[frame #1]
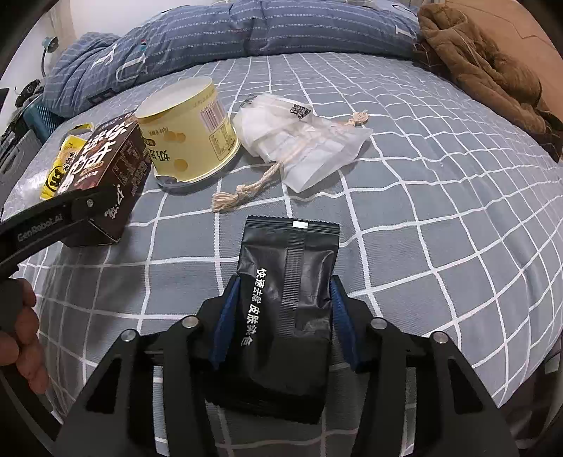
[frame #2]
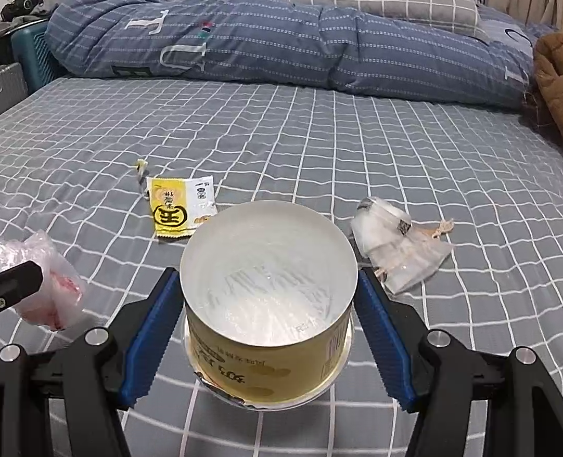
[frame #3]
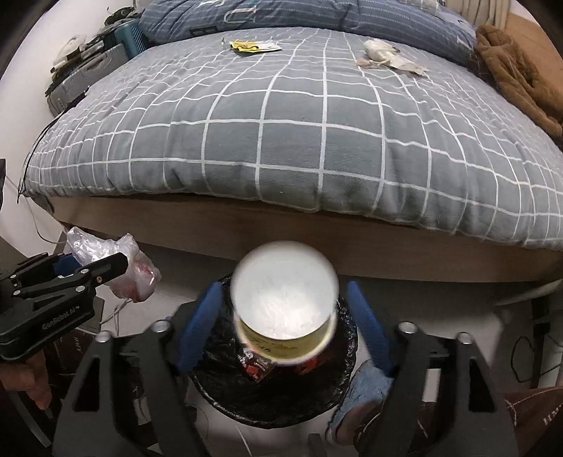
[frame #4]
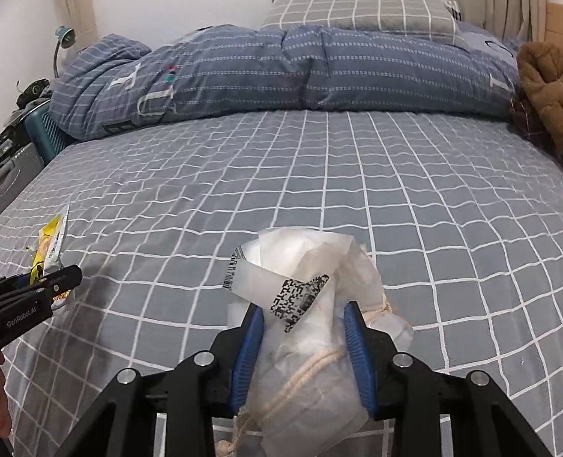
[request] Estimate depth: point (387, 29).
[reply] 20.8 inches.
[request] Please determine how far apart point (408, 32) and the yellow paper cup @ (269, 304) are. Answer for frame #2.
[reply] 32.8 inches.
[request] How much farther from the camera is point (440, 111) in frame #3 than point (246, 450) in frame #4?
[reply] 2.2 inches.
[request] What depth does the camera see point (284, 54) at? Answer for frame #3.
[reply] 10.5 inches.
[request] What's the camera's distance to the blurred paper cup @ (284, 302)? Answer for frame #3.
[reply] 4.0 inches.
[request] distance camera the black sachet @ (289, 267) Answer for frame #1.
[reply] 4.4 inches.
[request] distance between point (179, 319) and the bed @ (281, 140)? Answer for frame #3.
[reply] 5.4 inches.
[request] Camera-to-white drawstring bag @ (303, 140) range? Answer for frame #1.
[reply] 5.7 inches.
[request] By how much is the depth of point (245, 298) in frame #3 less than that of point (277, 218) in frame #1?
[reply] 1.2 inches.
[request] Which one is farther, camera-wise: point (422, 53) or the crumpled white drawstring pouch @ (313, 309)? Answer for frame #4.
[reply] Point (422, 53).
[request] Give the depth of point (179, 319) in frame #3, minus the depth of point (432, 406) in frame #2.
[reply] 0.8 inches.
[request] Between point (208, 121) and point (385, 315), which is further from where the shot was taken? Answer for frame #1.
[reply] Point (208, 121).
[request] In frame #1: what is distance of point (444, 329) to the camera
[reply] 3.6 inches.
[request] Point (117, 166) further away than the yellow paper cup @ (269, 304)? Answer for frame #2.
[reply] Yep.
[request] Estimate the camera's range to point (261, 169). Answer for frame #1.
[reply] 6.4 inches.
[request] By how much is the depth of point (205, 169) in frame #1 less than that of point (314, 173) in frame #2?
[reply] 11.7 inches.
